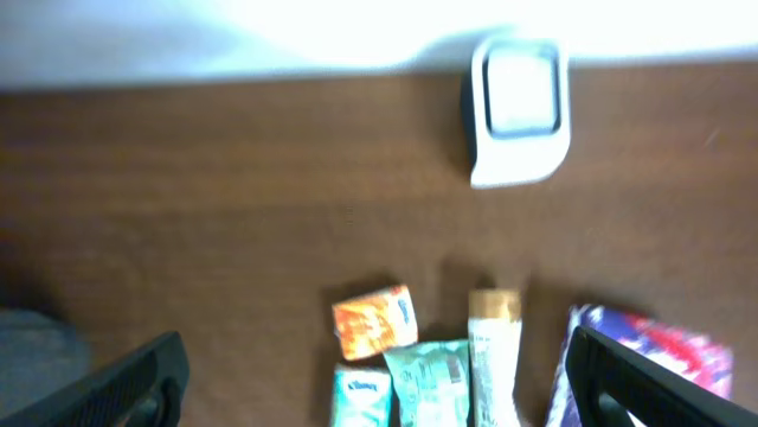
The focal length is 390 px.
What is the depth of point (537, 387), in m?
0.379
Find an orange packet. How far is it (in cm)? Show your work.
Position in the image: (374, 318)
Opposite edges: (338, 334), (414, 312)
Apparent span = √((414 − 338)² + (334 − 312)²) = 79 px
True span ≈ 7.5 cm
Depth = focal length × true span / apparent span = 390 × 7.5 / 79 = 37.0 cm
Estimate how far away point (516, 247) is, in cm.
40.8
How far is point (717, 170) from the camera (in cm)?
42.8
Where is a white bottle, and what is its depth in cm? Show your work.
Position in the image: (493, 303)
Opposite edges: (470, 358), (516, 358)
Apparent span = 516 − 470 = 46 px
True span ≈ 4.0 cm
Depth = focal length × true span / apparent span = 390 × 4.0 / 46 = 33.9 cm
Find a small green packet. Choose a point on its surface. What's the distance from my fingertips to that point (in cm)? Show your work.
Where the fingertips would meet: pixel (377, 350), depth ≈ 9.5 cm
Small green packet: pixel (428, 365), depth ≈ 34.8 cm
Forward = object depth − fingertip depth = 34.8 − 9.5 = 25.3 cm
Right of the fingertips ≈ 4.4 cm
Down from the fingertips ≈ 10.4 cm
Total distance = √(forward² + right² + down²) = √(25.3² + 4.4² + 10.4²) = 27.7 cm
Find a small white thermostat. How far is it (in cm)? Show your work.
Position in the image: (514, 93)
Opposite edges: (512, 38), (519, 183)
Apparent span = √((519 − 512)² + (183 − 38)²) = 145 px
True span ≈ 14.5 cm
Depth = focal length × true span / apparent span = 390 × 14.5 / 145 = 39.0 cm
